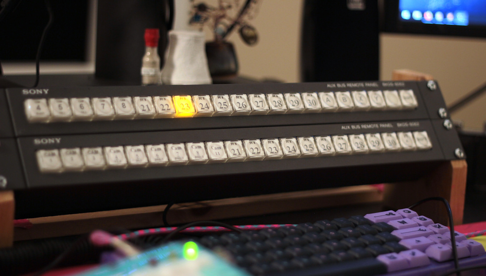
> How long does the small bottle with red cap at 151,59 measure from end to end? Tell me briefly.
Roughly 2.6 inches at its longest.
> How wide should I open the fingers to get around the small bottle with red cap at 151,59? Tell me briefly.
Something like 0.8 inches.
> Along whichever side is longest, how long is the row of push buttons at 226,152? Tell me briefly.
About 15.0 inches.
> Estimate the physical length of the purple keycap at 412,232 from the picture. Tell me briefly.
Maybe 1.5 inches.
> How long would a straight line from the row of push buttons at 226,152 to the purple keycap at 412,232 be? Tell me briefly.
Somewhere around 7.7 inches.
> Depth estimate for the row of push buttons at 226,152, please. Tell me briefly.
Looks like 27.6 inches.
